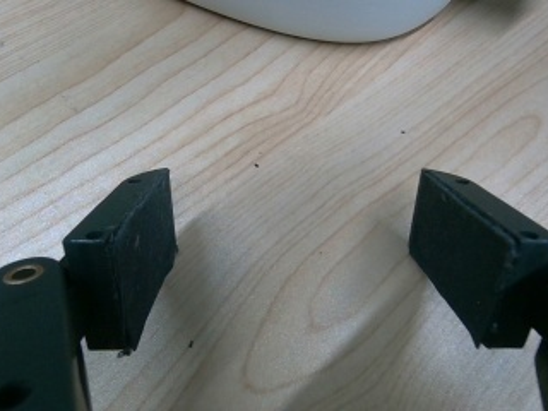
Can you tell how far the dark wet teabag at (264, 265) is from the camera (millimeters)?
I can't spot any dark wet teabag.

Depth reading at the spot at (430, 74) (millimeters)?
Somewhere near 136 millimeters.

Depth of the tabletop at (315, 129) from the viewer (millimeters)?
123 millimeters.

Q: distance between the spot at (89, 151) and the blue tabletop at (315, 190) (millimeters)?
I can't tell, because I don't see any blue tabletop.

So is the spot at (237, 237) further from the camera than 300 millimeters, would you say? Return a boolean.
false

